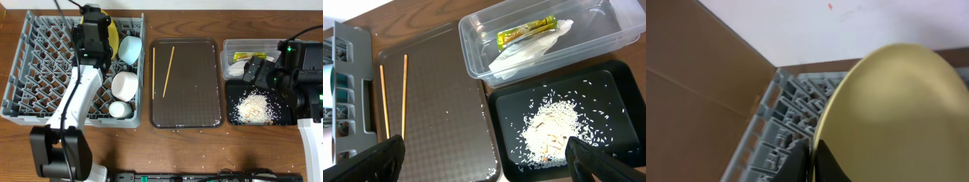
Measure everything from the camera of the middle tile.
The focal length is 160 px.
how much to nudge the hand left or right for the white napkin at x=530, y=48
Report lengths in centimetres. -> Something like 10.0 cm to the right.
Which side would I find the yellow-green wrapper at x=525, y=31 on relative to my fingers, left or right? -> Right, as far as I can tell.
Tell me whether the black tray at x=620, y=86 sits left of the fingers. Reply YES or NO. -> NO.
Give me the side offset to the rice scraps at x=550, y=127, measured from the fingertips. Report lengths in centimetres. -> Just about 13.9 cm to the right.
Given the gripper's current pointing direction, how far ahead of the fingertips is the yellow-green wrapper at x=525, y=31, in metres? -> That'd be 0.313 m.
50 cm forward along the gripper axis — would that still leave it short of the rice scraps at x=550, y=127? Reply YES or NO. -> NO.
